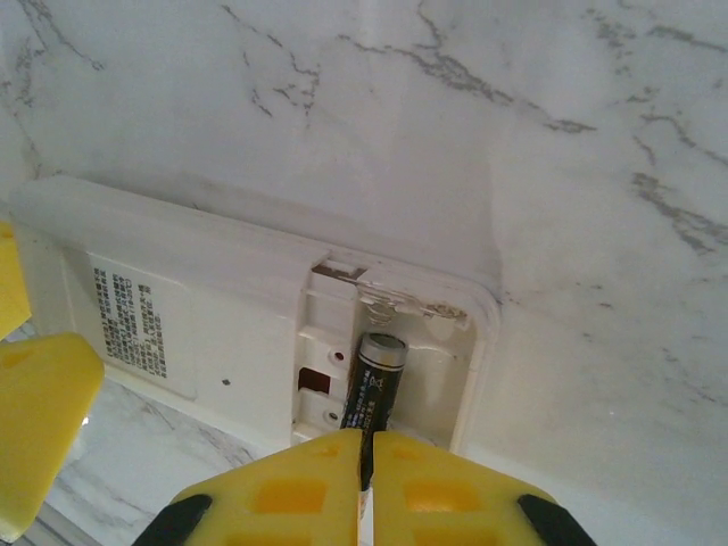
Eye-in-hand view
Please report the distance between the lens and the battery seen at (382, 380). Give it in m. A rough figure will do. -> About 0.09 metres
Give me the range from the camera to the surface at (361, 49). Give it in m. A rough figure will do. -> About 0.08 metres
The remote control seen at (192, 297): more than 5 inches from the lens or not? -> No
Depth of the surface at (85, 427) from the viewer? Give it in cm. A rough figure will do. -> About 18 centimetres
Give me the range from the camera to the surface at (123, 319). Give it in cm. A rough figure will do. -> About 11 centimetres
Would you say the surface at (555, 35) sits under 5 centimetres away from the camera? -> No
